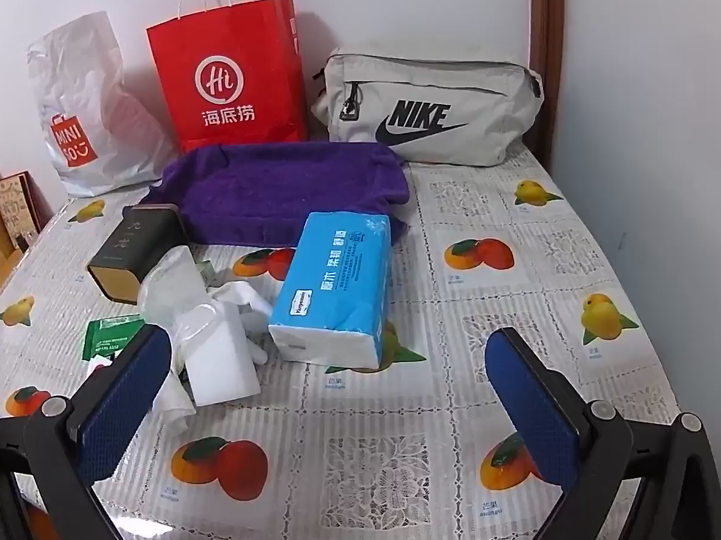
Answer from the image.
<question>If you covered the half of the photo that doesn't show the red paper bag located at (228, 64), which half would stay visible, left or right? Answer in JSON.</question>
<answer>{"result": "left"}</answer>
<question>Sliding the camera sideways to centre the red paper bag located at (228, 64), which way should it move, right or left? Answer in JSON.</question>
<answer>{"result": "left"}</answer>
